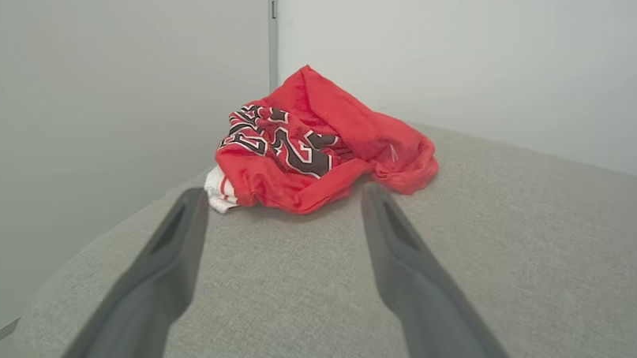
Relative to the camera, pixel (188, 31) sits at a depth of 68.3 cm.
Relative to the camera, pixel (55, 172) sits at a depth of 56.7 cm.
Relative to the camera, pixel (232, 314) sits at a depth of 26.2 cm.
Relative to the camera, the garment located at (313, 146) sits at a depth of 36.8 cm.
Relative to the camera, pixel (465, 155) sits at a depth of 45.9 cm.
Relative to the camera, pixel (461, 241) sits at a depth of 31.6 cm.
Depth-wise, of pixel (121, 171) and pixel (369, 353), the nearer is pixel (369, 353).
